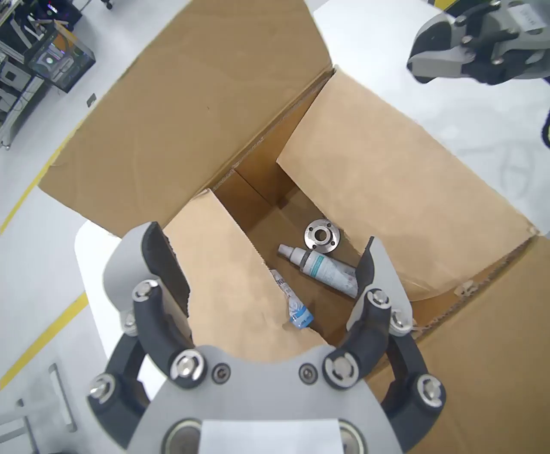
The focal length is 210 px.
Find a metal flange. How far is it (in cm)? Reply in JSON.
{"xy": [321, 234], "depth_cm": 32.1}
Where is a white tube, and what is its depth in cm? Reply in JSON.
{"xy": [319, 266], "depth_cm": 29.9}
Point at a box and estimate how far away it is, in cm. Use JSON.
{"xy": [194, 107], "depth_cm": 18.9}
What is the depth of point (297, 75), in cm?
20.2
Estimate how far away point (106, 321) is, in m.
0.458
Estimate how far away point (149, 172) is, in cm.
20.6
